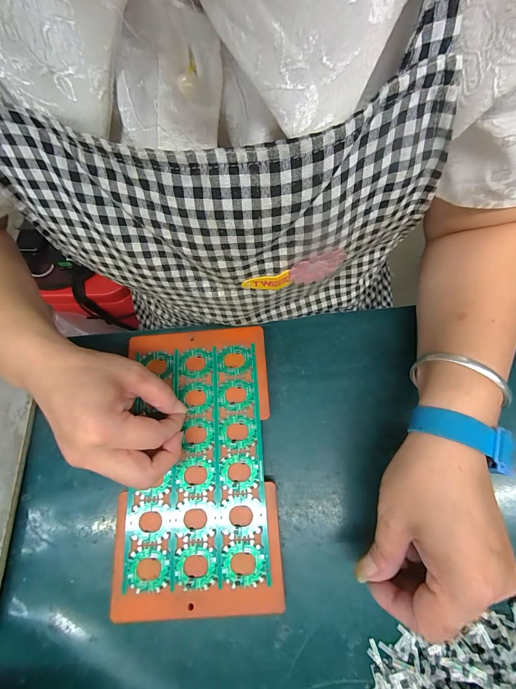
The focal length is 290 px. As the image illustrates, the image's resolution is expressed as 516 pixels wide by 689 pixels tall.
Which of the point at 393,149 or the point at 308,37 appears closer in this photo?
the point at 308,37

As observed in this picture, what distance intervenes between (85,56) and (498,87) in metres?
0.18

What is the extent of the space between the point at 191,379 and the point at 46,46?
0.23 meters

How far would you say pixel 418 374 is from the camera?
24.6 centimetres

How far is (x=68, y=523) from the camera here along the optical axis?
10.37 inches

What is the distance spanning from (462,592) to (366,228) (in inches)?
8.28

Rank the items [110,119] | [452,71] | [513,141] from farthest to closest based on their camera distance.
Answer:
[513,141] → [110,119] → [452,71]

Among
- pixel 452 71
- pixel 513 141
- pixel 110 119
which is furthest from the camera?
pixel 513 141

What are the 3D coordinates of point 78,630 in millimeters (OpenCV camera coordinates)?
(-148, 235, 236)

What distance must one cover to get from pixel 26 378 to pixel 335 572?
0.964 feet

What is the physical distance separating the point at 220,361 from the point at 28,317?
160 mm

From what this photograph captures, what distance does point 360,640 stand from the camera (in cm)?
22.7

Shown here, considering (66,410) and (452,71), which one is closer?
(452,71)

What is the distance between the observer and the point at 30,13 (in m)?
0.12

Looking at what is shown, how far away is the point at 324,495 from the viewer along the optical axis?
0.851 feet

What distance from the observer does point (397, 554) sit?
7.42 inches

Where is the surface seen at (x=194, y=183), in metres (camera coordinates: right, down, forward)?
(-0.031, -0.079, 0.141)

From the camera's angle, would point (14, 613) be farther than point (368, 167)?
Yes

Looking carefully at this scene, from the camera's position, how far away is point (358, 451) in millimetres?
268

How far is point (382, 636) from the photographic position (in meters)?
0.23

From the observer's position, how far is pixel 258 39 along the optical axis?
100 millimetres

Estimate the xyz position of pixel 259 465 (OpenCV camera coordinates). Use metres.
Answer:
(0.002, 0.107, 0.254)

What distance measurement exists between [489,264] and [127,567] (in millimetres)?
382
